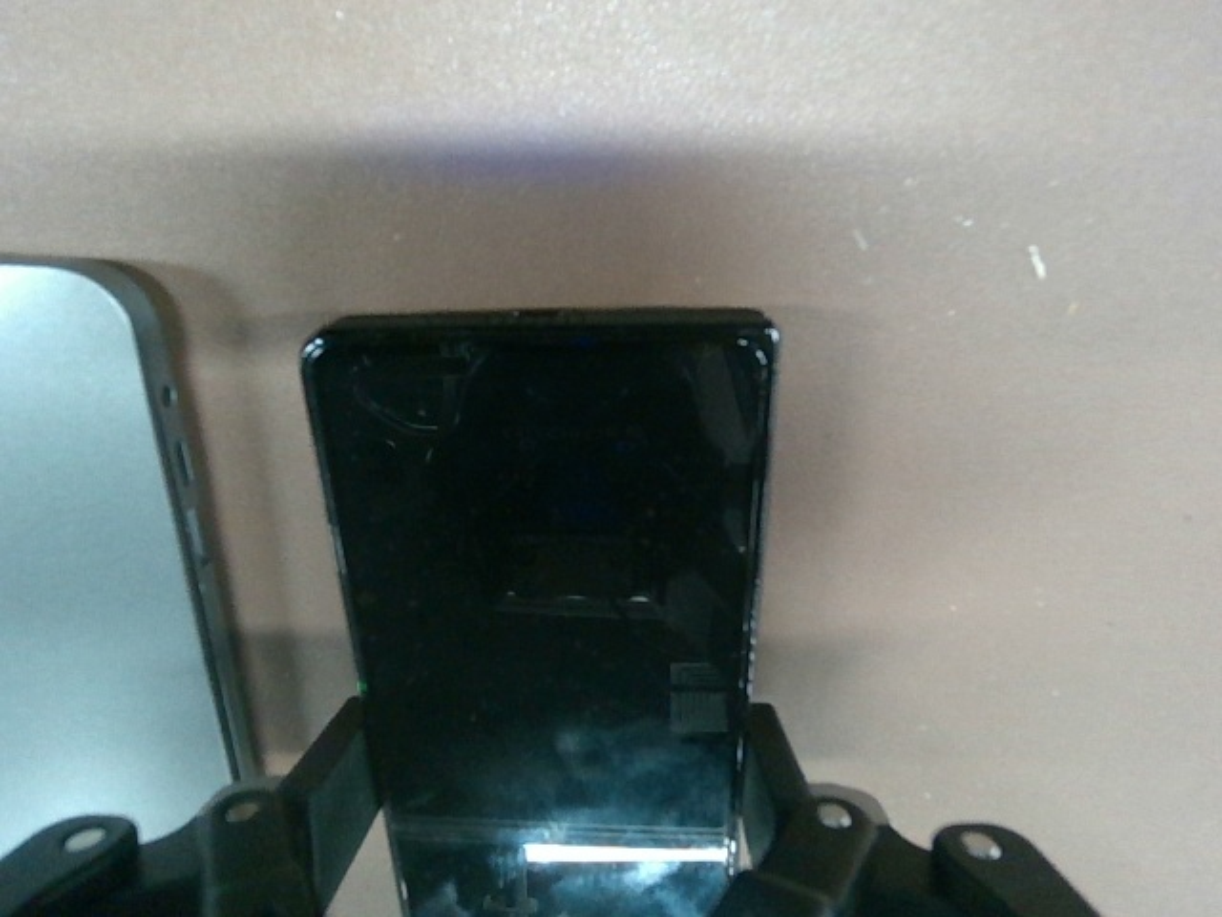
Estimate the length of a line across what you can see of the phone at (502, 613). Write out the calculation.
Real size ≈ 6.7 cm
Endpoints: (348, 613), (755, 613)
Apparent size = 755 - 348 = 407 px
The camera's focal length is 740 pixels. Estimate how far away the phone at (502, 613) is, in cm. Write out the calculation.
Distance = focal length · real size / apparent size = 740 · 6.7 / 407 = 12.2 cm
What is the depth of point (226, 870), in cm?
9.8
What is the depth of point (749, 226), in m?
0.117
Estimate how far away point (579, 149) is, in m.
0.113
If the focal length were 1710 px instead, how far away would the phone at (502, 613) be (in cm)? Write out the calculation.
Distance = focal length · real size / apparent size = 1710 · 6.7 / 407 = 28.1 cm
